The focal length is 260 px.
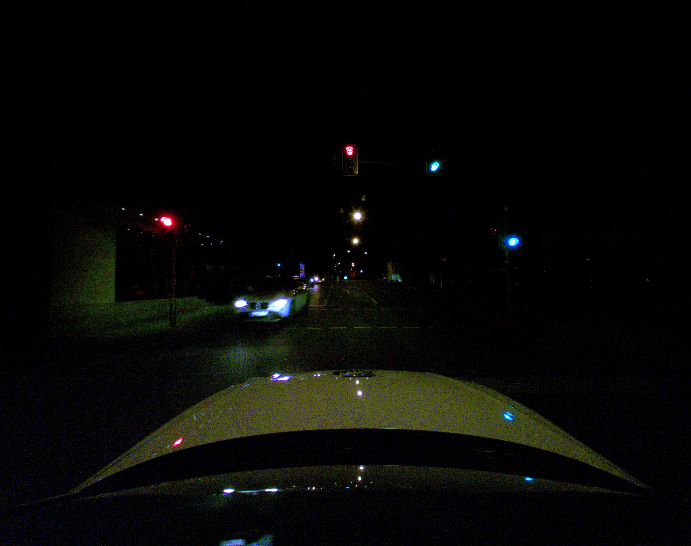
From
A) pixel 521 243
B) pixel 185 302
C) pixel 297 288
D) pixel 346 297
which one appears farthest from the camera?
pixel 521 243

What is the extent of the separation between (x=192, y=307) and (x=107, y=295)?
12.6ft

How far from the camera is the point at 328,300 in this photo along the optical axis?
15.3 metres

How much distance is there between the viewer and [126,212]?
7019 millimetres

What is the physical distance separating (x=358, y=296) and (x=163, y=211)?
38.6 feet

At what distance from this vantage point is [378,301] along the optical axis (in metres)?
14.2

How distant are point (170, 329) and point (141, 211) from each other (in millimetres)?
3212

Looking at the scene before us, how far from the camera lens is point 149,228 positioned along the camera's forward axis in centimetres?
861

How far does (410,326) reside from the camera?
7.51m

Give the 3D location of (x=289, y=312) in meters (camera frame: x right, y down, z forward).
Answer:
(-1.97, 1.29, 8.33)

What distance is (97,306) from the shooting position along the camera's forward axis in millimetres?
6808

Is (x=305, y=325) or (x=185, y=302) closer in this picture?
(x=305, y=325)

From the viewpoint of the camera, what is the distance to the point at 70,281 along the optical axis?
6.18m

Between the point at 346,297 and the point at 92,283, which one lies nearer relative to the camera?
the point at 92,283

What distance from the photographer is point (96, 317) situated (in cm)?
677

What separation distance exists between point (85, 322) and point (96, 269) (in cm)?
134

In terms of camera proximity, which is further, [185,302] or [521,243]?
[521,243]

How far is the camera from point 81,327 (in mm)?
6409

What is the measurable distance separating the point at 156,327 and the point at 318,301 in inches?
331

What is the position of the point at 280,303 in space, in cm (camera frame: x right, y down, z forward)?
(-222, 100, 824)

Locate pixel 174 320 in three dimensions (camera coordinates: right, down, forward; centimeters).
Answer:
(-513, 141, 754)

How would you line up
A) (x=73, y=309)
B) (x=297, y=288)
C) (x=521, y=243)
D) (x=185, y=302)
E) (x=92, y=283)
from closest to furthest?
(x=73, y=309) < (x=92, y=283) < (x=297, y=288) < (x=185, y=302) < (x=521, y=243)

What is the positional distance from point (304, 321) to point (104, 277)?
5561mm
